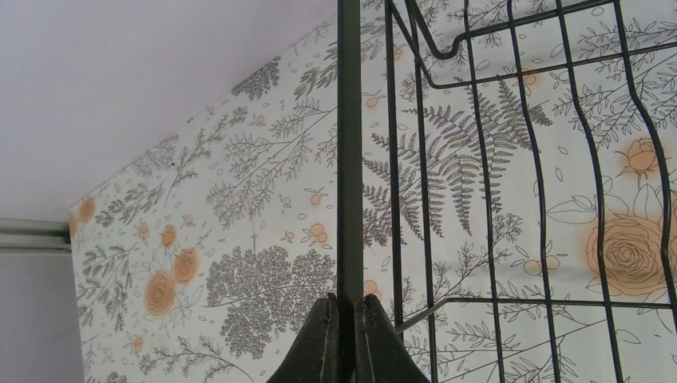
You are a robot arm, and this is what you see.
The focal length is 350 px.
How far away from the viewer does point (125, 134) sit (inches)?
about 13.4in

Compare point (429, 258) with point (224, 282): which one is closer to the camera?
point (429, 258)

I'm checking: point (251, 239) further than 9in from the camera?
yep

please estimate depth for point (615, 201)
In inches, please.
about 7.7in

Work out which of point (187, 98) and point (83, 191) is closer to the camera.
point (187, 98)

